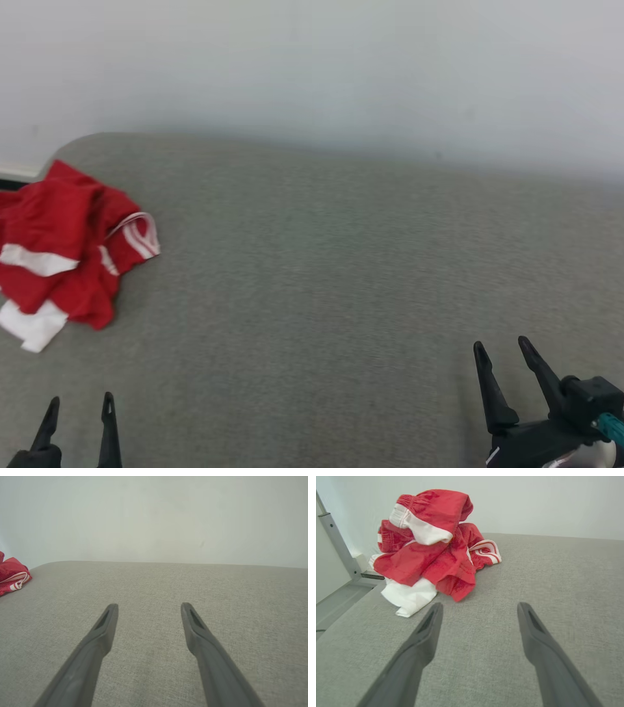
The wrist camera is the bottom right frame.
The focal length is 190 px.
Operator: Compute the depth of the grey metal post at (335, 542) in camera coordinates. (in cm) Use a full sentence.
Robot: Measured from the camera, the grey metal post at (335, 542) is 78.8 centimetres away.
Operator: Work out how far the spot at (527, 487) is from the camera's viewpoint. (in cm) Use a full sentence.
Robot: The range from the camera to the spot at (527, 487) is 57.4 centimetres.
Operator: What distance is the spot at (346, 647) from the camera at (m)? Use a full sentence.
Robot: Along the camera's viewing axis, the spot at (346, 647) is 0.233 metres out.
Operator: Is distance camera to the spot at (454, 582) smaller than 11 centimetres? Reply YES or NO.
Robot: NO
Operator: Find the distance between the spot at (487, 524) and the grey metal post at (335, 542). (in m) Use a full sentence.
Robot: The distance from the spot at (487, 524) to the grey metal post at (335, 542) is 0.633 metres.
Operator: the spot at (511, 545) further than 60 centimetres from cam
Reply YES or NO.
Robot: NO
